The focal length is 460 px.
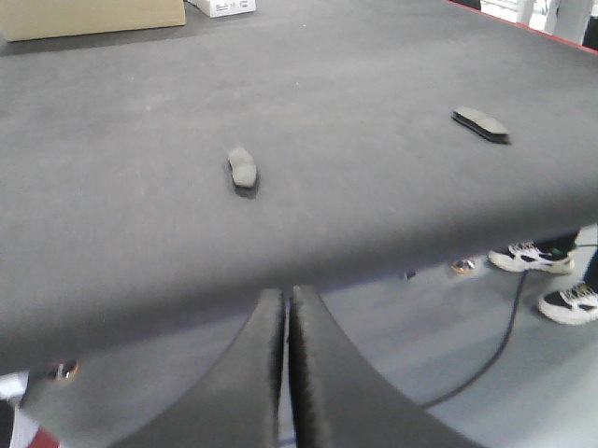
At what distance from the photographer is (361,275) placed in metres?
0.523

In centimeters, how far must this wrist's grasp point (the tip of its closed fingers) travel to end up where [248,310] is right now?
39.6

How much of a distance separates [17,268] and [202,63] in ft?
2.123

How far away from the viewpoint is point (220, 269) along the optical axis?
1.619ft

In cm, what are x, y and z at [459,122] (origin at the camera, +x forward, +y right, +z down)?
(71.6, 26.6, -12.6)

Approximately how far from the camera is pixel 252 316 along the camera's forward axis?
0.096 meters

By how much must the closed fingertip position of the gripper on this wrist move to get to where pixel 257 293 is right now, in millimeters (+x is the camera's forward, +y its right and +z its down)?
(376, -32, 67)

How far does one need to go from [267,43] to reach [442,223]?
736 mm

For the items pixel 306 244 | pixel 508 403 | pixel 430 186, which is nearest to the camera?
pixel 306 244

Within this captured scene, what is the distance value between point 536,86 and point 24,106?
3.014 ft

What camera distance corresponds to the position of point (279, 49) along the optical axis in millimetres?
1062

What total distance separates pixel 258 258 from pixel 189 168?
0.674 feet

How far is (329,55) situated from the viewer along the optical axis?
1.014m

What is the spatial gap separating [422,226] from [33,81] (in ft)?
2.762

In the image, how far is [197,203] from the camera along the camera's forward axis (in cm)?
57.4

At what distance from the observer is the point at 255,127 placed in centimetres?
73.9

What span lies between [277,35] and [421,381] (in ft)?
3.312

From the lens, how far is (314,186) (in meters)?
0.597

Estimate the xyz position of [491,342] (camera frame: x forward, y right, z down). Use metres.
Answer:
(1.380, 0.606, 0.412)

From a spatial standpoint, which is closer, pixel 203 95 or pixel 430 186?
pixel 430 186

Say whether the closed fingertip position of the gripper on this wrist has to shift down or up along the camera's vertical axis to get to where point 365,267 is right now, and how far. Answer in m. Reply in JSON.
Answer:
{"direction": "down", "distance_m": 0.042}

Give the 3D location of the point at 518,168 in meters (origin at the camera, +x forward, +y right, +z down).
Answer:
(0.611, 0.304, -0.047)

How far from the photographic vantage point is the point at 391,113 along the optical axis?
0.756 meters

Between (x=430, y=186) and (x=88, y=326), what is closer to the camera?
(x=88, y=326)

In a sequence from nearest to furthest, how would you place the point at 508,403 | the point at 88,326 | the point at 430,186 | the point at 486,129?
1. the point at 88,326
2. the point at 430,186
3. the point at 486,129
4. the point at 508,403

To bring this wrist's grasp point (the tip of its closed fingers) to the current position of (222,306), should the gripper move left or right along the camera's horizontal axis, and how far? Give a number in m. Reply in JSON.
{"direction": "left", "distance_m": 0.069}

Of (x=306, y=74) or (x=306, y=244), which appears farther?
(x=306, y=74)
